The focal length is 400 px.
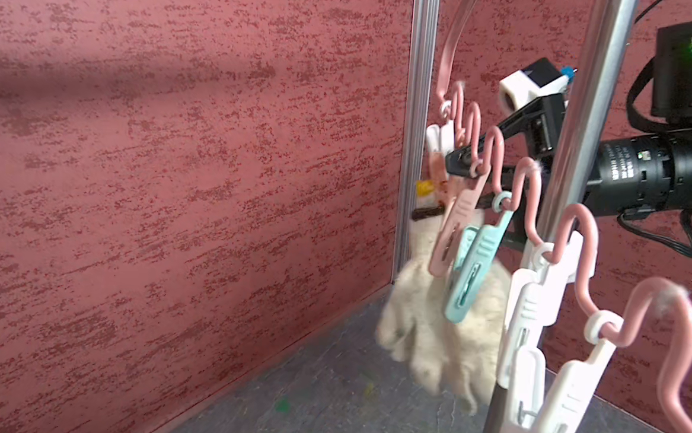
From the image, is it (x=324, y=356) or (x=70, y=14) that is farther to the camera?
(x=324, y=356)

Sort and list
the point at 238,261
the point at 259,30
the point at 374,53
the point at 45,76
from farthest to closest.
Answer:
the point at 374,53 > the point at 238,261 > the point at 259,30 > the point at 45,76

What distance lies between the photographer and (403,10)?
0.744 metres

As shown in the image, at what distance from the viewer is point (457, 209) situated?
247mm

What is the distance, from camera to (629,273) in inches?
25.33

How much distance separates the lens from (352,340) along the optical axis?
77.5 cm

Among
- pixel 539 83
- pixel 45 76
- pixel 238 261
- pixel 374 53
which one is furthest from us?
pixel 374 53

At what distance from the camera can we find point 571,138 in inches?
8.33

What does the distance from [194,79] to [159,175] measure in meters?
0.117

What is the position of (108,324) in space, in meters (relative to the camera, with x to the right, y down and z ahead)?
(-0.304, 0.131, 0.504)

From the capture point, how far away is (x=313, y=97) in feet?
2.100

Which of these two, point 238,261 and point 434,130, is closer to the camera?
point 434,130

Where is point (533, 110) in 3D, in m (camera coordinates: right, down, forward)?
(0.135, -0.071, 0.294)

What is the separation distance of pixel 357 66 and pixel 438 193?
483mm

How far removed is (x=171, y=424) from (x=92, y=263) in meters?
0.281

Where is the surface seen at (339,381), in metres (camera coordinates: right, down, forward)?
(-0.011, 0.271, 0.680)

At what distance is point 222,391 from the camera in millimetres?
653

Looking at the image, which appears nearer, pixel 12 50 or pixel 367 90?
pixel 12 50

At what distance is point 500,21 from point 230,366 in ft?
2.344

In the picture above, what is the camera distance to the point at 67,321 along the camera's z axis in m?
0.467

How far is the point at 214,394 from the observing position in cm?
64.9

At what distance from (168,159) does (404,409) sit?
495mm

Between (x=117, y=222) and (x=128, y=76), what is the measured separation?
157 mm
